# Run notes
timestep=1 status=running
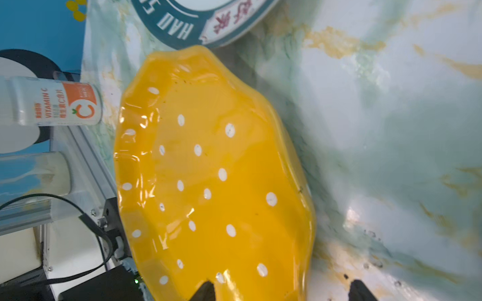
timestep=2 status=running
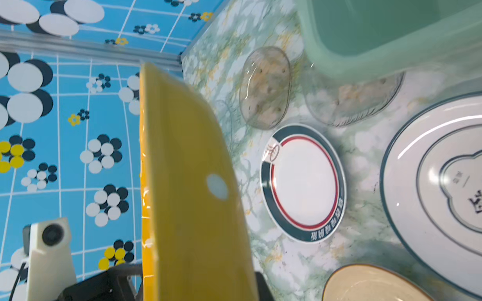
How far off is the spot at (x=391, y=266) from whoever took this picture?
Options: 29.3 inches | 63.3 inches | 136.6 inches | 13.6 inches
13.6 inches
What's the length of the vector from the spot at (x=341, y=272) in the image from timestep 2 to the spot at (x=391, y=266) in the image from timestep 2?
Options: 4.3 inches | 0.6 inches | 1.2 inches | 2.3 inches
2.3 inches
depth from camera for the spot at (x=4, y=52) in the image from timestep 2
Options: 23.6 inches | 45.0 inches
23.6 inches
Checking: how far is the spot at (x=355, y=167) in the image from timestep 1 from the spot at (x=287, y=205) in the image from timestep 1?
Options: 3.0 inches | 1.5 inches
1.5 inches
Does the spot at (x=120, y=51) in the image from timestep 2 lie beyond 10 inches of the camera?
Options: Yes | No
Yes
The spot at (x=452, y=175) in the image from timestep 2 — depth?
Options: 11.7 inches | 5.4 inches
11.7 inches
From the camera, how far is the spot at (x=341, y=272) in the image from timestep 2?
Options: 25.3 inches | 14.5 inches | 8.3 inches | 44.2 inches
14.5 inches
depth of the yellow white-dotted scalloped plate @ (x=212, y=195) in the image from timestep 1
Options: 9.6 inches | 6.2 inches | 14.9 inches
6.2 inches
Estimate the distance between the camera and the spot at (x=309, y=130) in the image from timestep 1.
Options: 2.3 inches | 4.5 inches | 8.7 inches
4.5 inches
